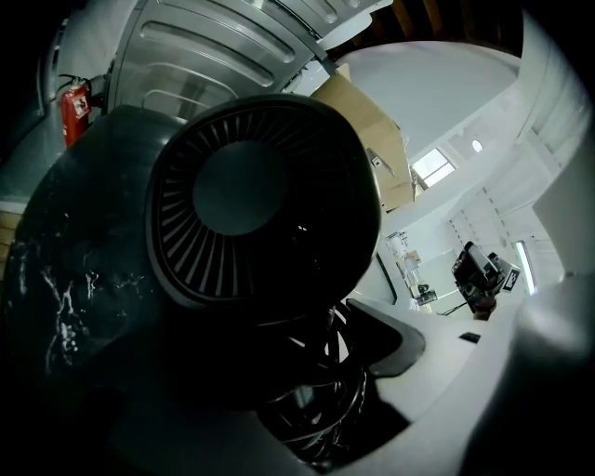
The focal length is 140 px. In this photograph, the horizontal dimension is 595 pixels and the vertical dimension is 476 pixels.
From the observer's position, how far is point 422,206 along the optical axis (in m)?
1.289

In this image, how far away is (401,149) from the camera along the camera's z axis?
0.336m

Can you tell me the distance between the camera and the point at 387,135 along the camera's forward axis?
0.319 metres

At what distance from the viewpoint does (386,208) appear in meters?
0.729

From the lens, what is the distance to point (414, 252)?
13.604 ft

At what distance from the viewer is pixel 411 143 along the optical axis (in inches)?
27.54

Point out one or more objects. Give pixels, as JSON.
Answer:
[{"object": "hair dryer", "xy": [265, 200]}]
